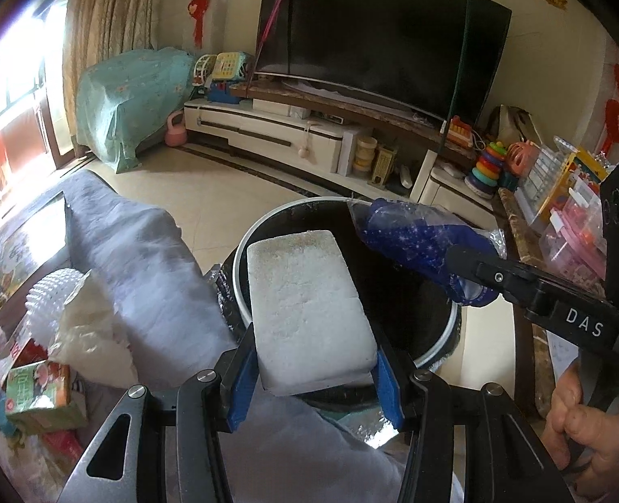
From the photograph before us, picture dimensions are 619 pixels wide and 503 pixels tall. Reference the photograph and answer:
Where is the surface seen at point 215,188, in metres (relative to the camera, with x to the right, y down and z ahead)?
(-0.467, -0.316, 1.192)

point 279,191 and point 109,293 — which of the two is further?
point 279,191

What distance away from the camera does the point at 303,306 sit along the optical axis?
11.7 cm

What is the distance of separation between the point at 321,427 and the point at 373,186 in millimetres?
1083

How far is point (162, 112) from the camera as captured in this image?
1317mm

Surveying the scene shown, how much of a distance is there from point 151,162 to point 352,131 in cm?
125.9

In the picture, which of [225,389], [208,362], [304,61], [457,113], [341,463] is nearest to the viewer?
[225,389]

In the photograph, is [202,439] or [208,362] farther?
[208,362]

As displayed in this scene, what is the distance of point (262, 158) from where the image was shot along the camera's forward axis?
1.321 metres

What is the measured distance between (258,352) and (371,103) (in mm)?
1219

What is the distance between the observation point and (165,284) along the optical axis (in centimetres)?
20.2

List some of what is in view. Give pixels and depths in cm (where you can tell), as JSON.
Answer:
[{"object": "bin", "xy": [240, 270]}, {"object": "white foam block", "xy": [307, 307], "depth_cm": 11.6}]

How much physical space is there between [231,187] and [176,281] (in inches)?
42.64

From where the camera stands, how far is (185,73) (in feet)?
4.177

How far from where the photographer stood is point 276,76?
3.989ft

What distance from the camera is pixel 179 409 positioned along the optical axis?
6.0 centimetres

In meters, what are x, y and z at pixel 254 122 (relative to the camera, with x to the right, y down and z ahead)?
(-0.286, -0.669, 1.188)

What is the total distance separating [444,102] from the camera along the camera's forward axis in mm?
922
